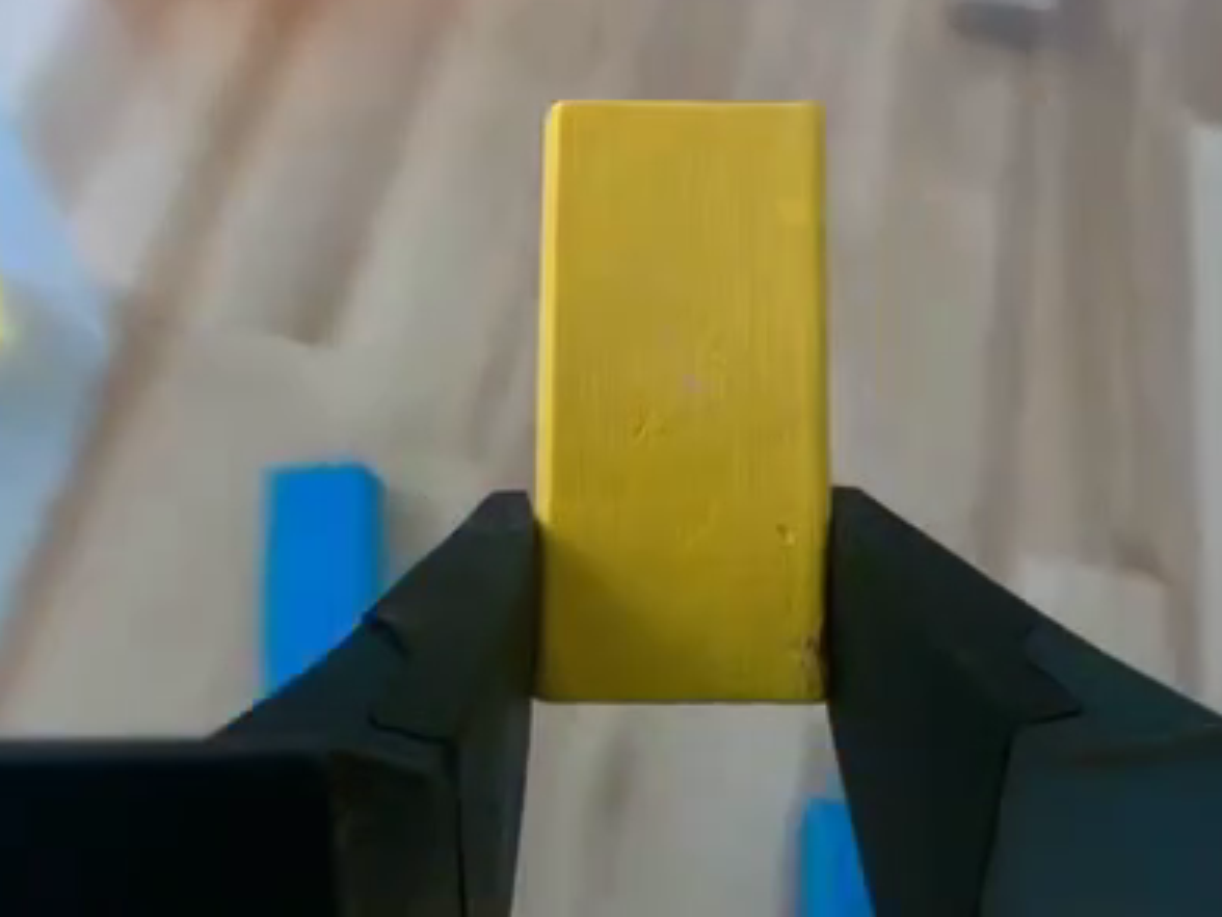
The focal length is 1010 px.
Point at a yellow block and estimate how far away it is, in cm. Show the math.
Position in the image: (684, 497)
Endpoints: (682, 104), (682, 700)
Span in pixels = 700 - 104 = 596 px
Real span ≈ 5.8 cm
Depth = focal length · real span / span in pixels = 1010 · 5.8 / 596 = 9.8 cm
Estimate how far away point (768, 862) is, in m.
0.22
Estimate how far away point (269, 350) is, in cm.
26.9
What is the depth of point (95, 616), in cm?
23.9
